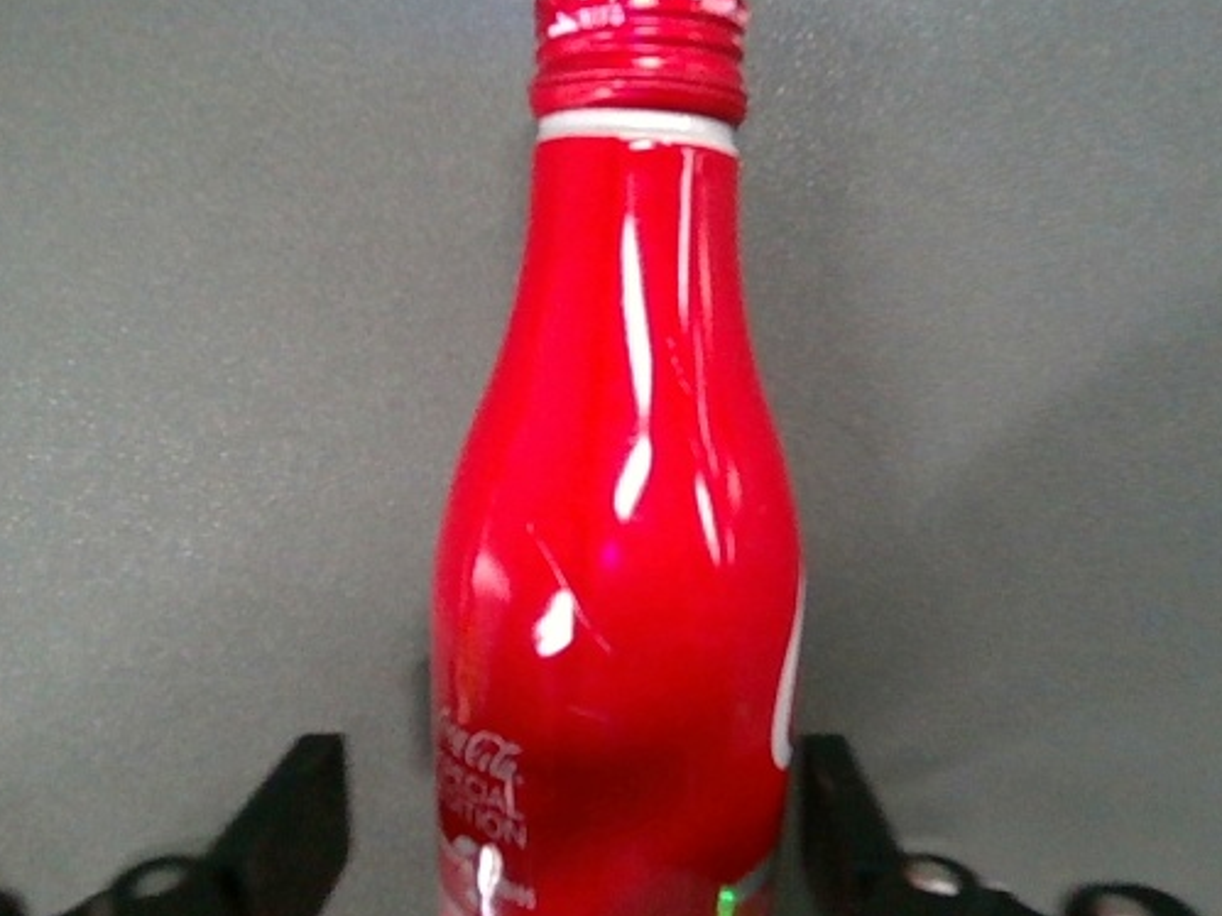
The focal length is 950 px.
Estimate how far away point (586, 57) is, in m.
0.114
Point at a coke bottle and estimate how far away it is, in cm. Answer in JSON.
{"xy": [618, 557], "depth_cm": 11.0}
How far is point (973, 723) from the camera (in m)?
0.162
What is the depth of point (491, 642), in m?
0.112
